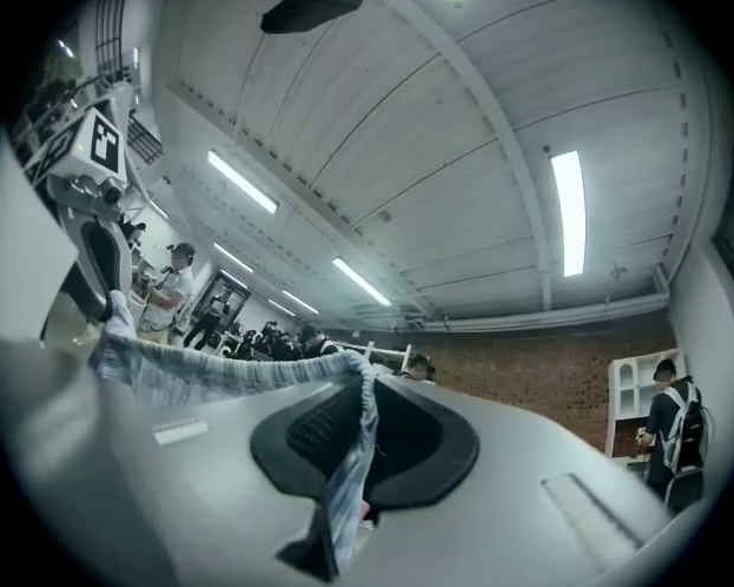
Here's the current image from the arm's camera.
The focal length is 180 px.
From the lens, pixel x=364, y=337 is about 448 centimetres away.
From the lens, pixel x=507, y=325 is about 210 centimetres away.
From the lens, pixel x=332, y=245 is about 272 centimetres away.
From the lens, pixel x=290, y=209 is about 230 centimetres away.
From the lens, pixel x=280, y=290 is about 464 centimetres away.
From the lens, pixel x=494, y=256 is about 173 centimetres away.
